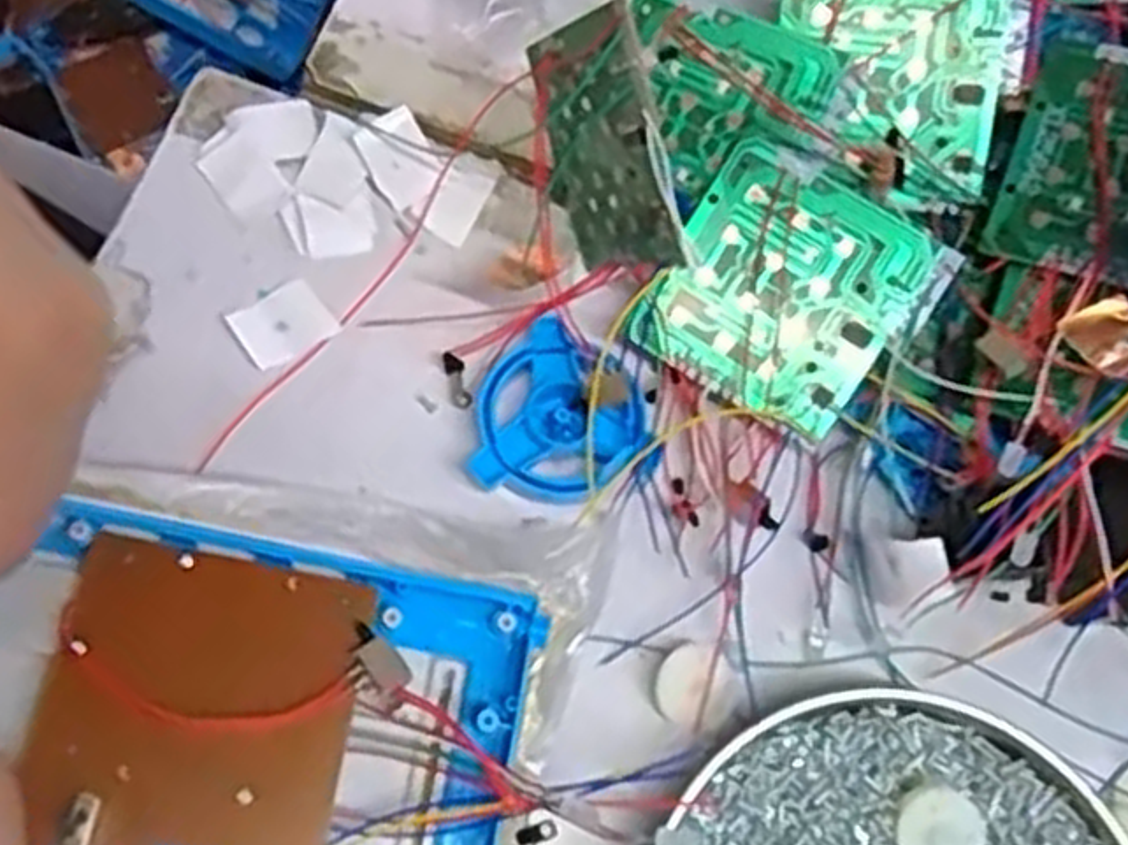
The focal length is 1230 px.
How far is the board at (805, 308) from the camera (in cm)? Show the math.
Endpoints: (858, 193), (721, 401)
Physical span ≈ 7.4 cm
Span in pixels = √((858 - 721)² + (401 - 193)²) = 249 px
Depth = focal length × physical span / span in pixels = 1230 × 7.4 / 249 = 36.6 cm
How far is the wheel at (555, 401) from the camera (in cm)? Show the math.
Endpoints: (552, 312), (552, 504)
Physical span ≈ 5.7 cm
Span in pixels = 504 - 312 = 192 px
Depth = focal length × physical span / span in pixels = 1230 × 5.7 / 192 = 36.5 cm
